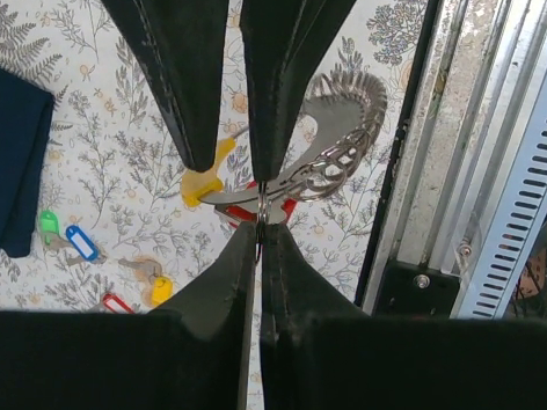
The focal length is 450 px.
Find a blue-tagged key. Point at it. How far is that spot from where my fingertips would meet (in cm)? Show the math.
Where the fingertips would meet: pixel (256, 228), depth ~ 14.9 cm
Blue-tagged key: pixel (75, 235), depth ~ 51.8 cm
Ahead = object depth - fingertip depth = 51.8 - 14.9 = 36.9 cm
Right of the fingertips ~ -21.8 cm
Down from the fingertips ~ 5.5 cm
Total distance = sqrt(ahead**2 + right**2 + down**2) = sqrt(36.9**2 + (-21.8)**2 + 5.5**2) = 43.2 cm
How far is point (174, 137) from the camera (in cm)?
12.4
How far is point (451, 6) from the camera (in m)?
0.345
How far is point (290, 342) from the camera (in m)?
0.041
